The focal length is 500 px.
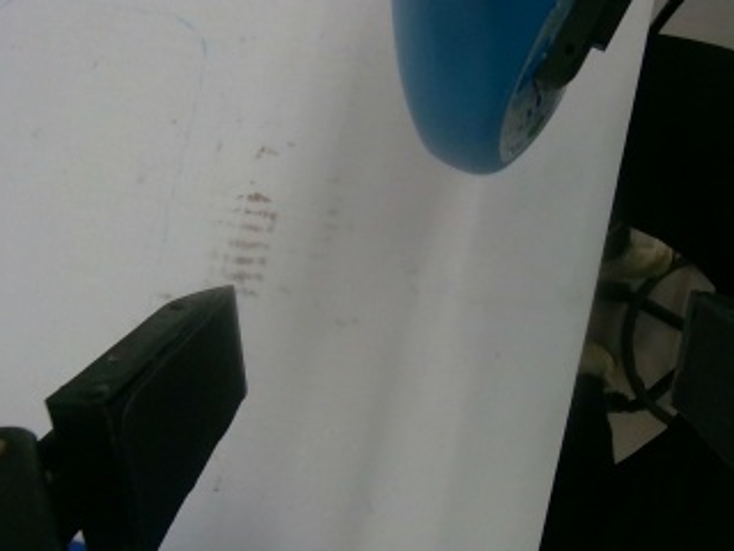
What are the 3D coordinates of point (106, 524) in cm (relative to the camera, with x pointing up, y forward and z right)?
(-3.2, 6.7, -3.4)

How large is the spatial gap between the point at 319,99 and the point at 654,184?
277 mm

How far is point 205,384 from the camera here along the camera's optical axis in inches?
3.39

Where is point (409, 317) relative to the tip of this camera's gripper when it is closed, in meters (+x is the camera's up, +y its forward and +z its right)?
(-0.021, 0.227, 0.011)

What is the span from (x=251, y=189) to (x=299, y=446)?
7.16 inches

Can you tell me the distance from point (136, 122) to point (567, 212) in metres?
0.313

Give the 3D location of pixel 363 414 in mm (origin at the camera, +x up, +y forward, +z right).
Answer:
(-95, 341, -2)

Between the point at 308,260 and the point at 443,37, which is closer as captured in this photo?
the point at 443,37

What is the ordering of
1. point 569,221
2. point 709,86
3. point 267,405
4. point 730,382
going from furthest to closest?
1. point 709,86
2. point 267,405
3. point 569,221
4. point 730,382

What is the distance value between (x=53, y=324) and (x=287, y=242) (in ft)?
0.594

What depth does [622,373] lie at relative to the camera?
2.644 ft

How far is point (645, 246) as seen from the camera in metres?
0.757

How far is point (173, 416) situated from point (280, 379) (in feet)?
0.918

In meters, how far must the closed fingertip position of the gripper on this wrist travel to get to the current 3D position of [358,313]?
0.234

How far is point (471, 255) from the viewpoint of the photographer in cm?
33.5

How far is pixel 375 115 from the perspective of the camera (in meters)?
0.349

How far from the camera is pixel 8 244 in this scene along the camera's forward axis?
38.3 cm

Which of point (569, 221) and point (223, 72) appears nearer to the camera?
point (569, 221)

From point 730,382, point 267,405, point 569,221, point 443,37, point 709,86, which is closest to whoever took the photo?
point 730,382

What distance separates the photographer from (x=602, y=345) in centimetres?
82.2

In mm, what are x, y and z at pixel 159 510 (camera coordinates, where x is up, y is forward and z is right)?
(-34, 73, -29)

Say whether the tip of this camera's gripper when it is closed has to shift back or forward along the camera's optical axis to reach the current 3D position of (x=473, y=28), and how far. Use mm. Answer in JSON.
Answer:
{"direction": "forward", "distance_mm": 37}

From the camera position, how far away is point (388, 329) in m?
0.341

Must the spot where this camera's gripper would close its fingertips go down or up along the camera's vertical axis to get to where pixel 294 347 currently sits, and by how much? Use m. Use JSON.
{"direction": "down", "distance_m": 0.042}

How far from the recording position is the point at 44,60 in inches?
15.18

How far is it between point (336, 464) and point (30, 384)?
0.749ft
